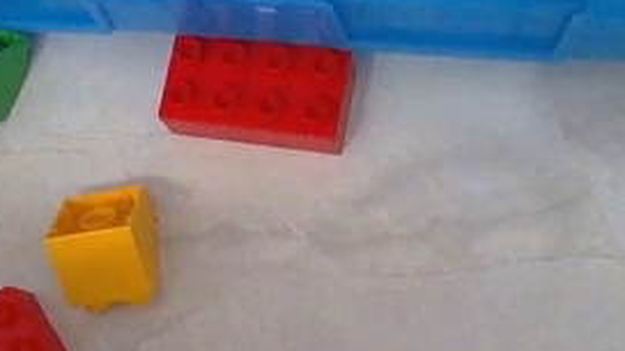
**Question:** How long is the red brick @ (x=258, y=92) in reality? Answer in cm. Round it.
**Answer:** 6 cm.

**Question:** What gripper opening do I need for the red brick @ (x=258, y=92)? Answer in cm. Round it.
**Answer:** 4 cm.

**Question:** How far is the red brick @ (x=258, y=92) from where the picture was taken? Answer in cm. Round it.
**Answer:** 31 cm.

